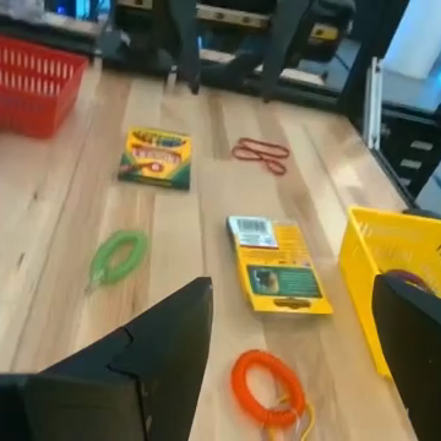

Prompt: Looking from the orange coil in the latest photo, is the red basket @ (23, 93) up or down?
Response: Up

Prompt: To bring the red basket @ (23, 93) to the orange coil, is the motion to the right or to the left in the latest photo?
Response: Right

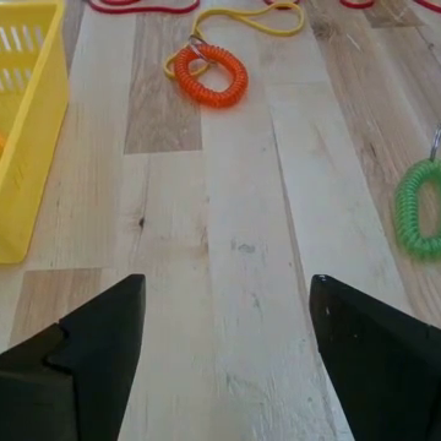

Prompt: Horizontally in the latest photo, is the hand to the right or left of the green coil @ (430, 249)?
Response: Left

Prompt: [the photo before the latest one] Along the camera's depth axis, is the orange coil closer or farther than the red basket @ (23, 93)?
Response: Closer

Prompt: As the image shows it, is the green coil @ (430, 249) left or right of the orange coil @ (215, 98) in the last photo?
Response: Right

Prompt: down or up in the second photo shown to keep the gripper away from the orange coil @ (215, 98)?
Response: Down

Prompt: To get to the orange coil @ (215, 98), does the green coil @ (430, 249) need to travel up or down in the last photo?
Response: Up

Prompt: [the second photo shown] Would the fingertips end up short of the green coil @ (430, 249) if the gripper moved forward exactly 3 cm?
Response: Yes

